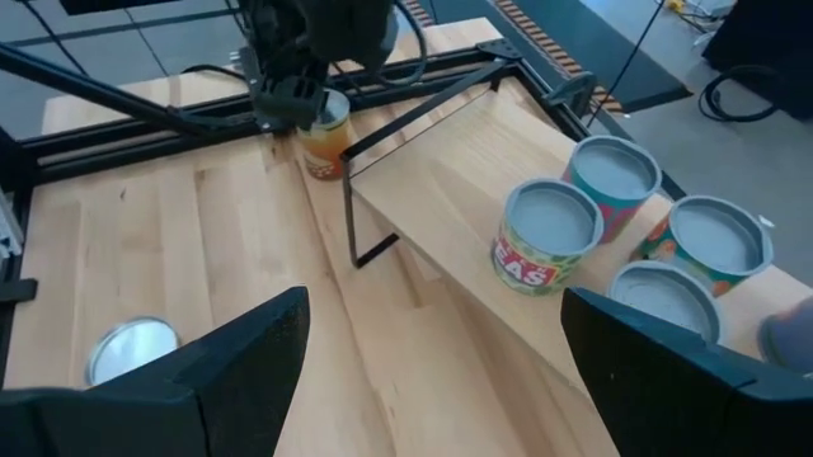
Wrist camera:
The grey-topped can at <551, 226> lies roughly 19 centimeters from the fingertips.
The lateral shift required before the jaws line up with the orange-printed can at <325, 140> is 10 centimeters left.
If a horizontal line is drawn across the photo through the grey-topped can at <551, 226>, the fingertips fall below it.
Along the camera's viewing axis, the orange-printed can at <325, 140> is 49 centimeters out.
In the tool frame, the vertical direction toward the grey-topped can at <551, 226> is down.
